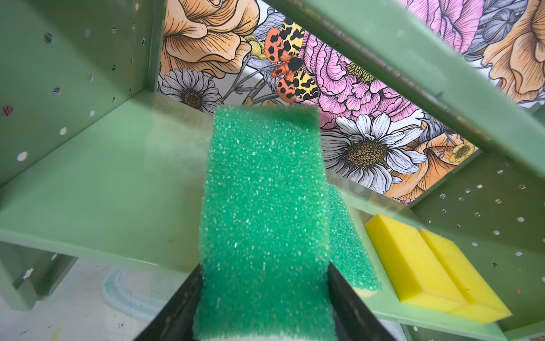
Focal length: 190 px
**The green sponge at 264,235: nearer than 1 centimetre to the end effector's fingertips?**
No.

